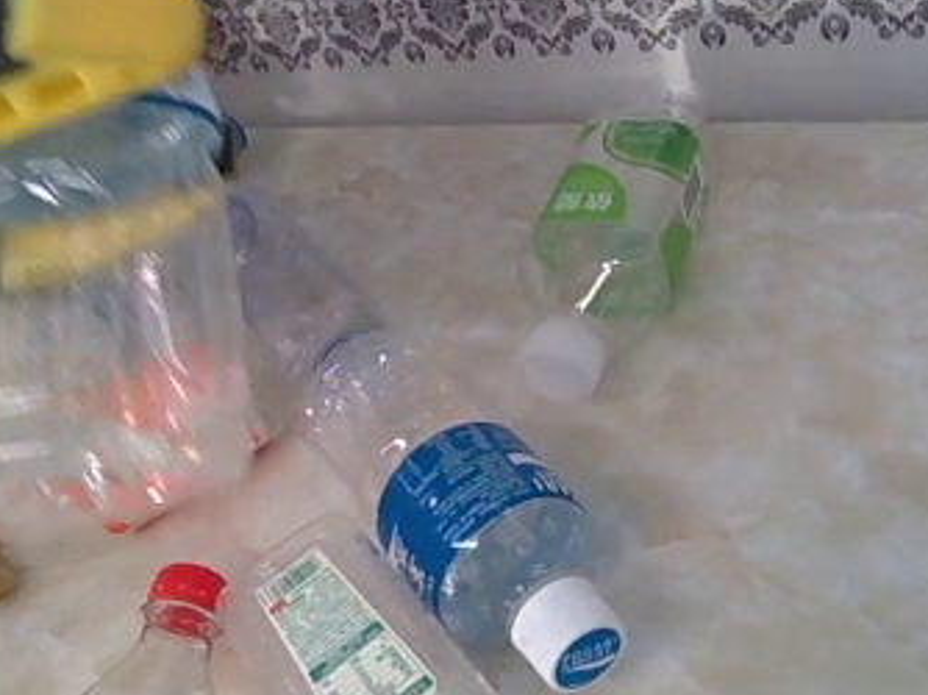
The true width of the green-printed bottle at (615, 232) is 6.5 centimeters.
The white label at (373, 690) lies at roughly 32.3 centimeters from the camera.
